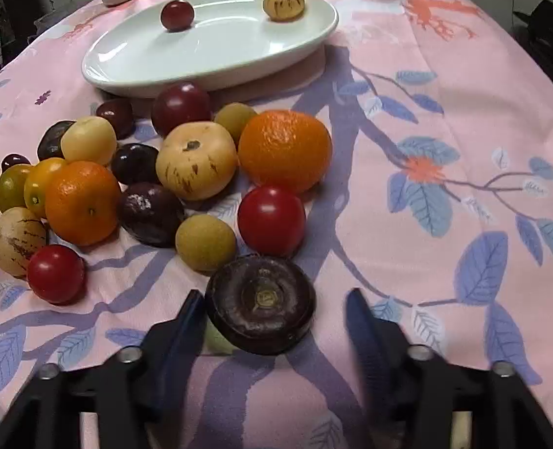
measured depth of point [159, 250] (inches): 5.5
point [401, 112] depth (inches): 7.6
point [79, 165] depth from viewpoint (inches): 5.1
lens-to-point [200, 109] distance (inches): 6.7
point [306, 344] z-depth (inches): 4.5
depth gap point [412, 52] vs point [467, 175] (inches): 3.4
point-to-point distance point [79, 165]–point [306, 344] (inches): 5.5
